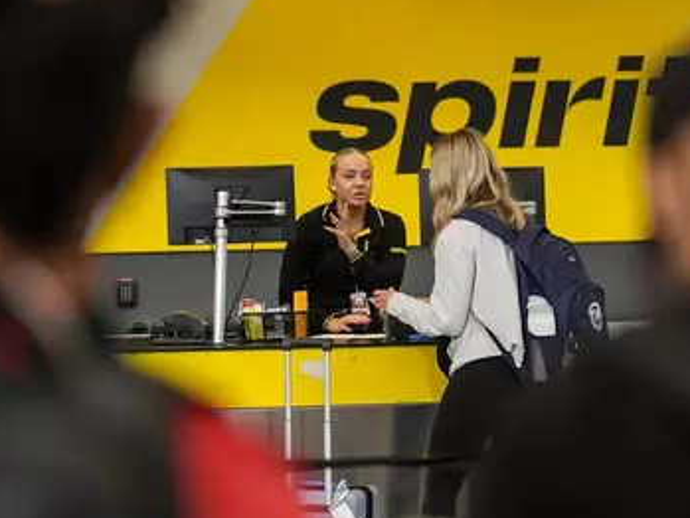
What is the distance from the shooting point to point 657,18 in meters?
17.9

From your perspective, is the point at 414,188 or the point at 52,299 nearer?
the point at 52,299

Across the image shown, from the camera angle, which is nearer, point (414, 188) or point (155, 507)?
point (155, 507)

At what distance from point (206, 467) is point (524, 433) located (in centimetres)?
48

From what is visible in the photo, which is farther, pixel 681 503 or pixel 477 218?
pixel 477 218

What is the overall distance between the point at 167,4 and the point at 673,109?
0.55 metres

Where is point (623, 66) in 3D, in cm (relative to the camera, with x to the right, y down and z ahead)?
(143, -99, 1776)

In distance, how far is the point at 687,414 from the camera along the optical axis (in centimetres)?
209

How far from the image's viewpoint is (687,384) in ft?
6.88

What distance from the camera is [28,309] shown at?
1.79m

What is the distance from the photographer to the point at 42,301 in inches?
71.4

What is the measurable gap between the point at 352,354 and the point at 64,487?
34.0 ft

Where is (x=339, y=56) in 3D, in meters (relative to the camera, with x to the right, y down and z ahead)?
(-0.03, -1.02, 17.41)

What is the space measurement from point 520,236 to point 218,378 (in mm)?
2047

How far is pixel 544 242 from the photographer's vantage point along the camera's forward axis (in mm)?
10402

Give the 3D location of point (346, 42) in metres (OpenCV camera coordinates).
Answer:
(0.01, -1.09, 17.44)

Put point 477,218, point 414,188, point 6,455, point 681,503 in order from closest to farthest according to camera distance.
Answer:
point 6,455
point 681,503
point 477,218
point 414,188

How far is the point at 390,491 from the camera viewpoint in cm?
1212

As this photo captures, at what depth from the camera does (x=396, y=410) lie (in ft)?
40.4

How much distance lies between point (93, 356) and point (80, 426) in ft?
0.28

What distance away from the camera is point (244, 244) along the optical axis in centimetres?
1732

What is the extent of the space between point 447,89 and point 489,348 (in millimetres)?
7141

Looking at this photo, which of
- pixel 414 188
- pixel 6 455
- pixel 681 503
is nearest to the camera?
pixel 6 455
